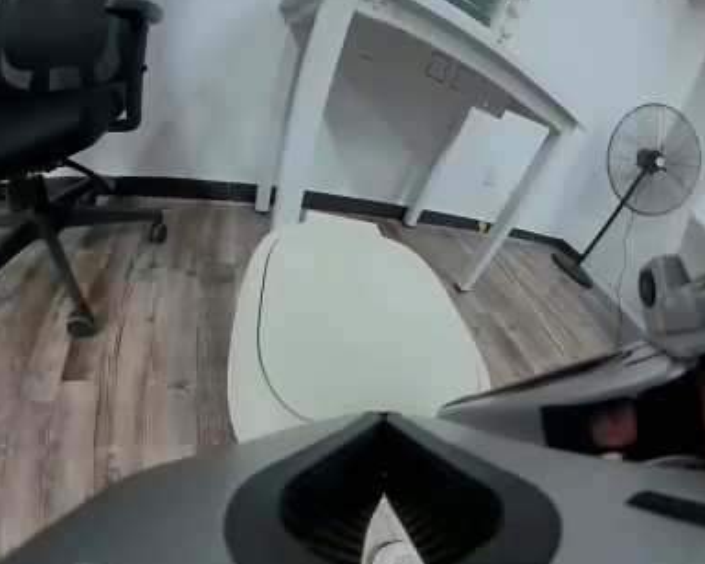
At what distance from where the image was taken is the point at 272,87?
0.840 metres

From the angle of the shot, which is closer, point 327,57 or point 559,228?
point 327,57

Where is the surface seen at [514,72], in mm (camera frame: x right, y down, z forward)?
(365, -486, 481)

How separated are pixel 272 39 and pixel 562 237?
262.9 centimetres

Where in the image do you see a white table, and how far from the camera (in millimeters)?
(417, 26), 391 millimeters

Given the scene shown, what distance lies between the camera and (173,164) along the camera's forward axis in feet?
2.966

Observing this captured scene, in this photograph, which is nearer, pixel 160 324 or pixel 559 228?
pixel 160 324

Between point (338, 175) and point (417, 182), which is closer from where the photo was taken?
point (338, 175)

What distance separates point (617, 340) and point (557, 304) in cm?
52.2

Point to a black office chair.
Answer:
[41,33]

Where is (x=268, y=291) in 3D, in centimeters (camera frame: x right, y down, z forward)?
(-7.2, 0.8, 23.5)

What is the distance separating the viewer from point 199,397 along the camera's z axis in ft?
1.661

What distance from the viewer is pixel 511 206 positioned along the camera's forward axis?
0.853 m

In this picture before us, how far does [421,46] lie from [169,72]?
31.23 inches

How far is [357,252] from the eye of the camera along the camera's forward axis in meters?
0.313

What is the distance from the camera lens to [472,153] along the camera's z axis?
1285mm

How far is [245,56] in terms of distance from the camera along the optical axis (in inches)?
29.25

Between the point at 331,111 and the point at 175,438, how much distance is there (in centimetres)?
110.8

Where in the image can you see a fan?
[652, 162]

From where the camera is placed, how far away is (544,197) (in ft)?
5.567

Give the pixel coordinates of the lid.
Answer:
(351, 320)
